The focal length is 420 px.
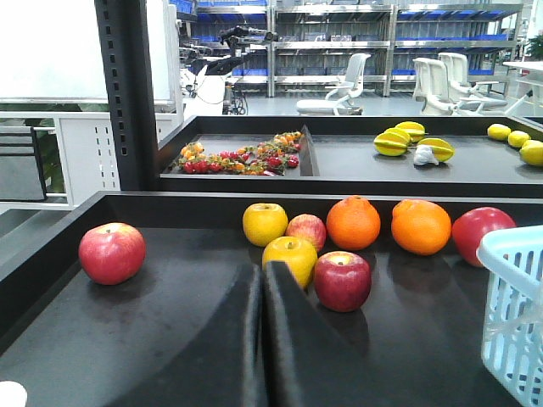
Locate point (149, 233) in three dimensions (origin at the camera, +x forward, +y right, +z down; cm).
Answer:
(82.9, -20.8, 8.6)

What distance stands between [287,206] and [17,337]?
1.546ft

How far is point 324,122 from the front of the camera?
1563 mm

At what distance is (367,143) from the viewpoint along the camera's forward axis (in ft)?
4.793

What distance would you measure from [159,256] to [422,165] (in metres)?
0.820

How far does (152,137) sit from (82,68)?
2.604 feet

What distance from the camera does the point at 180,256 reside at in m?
0.740

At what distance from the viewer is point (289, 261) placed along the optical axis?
1.975 ft

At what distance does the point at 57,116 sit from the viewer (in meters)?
1.515

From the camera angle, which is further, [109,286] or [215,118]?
[215,118]

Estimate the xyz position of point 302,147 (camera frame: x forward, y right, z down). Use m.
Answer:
(1.357, 0.148, -0.136)

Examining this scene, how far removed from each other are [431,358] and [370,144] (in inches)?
40.53

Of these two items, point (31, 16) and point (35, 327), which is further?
point (31, 16)

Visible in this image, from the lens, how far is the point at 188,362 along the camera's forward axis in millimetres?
71

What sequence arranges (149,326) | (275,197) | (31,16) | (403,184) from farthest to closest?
(31,16) > (403,184) > (275,197) > (149,326)

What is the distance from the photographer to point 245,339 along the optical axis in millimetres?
79

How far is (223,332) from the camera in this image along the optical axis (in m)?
0.081

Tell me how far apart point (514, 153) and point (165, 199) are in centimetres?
110.5

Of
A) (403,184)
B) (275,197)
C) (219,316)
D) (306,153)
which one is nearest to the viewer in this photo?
(219,316)

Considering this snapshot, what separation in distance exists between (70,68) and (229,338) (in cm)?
161.7

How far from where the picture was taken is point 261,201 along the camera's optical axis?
2.666 feet

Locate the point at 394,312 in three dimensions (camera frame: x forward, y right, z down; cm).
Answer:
(58.2, 19.0, 16.8)
